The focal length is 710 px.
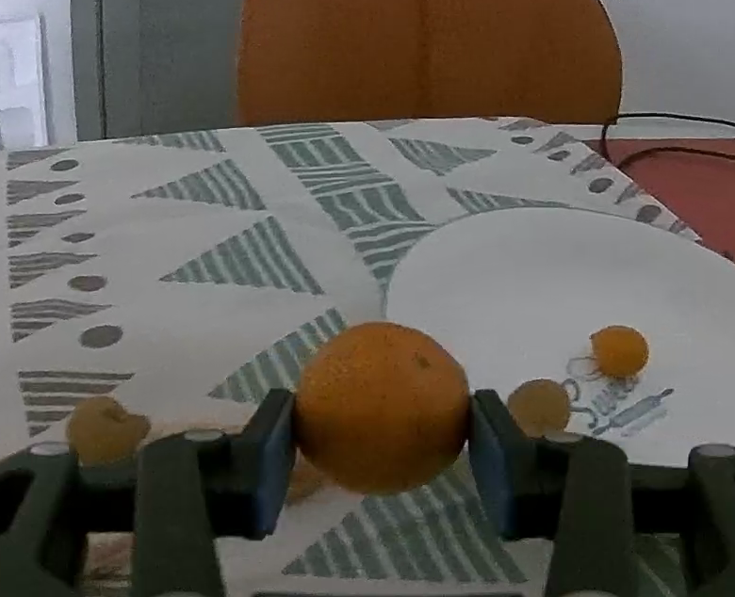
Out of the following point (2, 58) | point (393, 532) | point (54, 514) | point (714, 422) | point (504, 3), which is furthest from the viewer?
point (2, 58)

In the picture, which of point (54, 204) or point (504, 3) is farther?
point (504, 3)

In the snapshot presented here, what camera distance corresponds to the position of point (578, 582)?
0.07 meters

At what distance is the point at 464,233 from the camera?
12.95 inches

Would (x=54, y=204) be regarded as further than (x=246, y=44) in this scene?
No

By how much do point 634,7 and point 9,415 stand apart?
111.9cm

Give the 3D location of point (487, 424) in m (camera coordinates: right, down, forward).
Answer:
(0.021, 0.023, 0.124)

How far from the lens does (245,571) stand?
21.3 cm

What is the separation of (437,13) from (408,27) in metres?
0.04

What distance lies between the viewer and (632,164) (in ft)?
1.73

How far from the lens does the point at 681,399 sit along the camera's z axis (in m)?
0.29

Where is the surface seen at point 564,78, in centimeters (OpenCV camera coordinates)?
(23.1, -25.5, 76.9)

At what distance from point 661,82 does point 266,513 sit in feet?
3.63

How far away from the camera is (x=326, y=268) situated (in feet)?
1.15

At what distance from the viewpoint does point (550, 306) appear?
0.33 meters

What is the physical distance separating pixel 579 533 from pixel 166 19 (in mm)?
1630

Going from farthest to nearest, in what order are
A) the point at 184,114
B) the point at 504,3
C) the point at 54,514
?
the point at 184,114, the point at 504,3, the point at 54,514

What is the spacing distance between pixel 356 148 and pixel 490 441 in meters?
0.37

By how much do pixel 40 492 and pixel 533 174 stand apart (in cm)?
42.9

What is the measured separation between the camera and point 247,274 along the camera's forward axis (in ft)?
1.11

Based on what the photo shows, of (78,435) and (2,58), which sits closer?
(78,435)

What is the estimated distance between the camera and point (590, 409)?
0.28m

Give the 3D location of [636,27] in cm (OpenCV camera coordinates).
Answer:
(44.8, -44.5, 104.3)
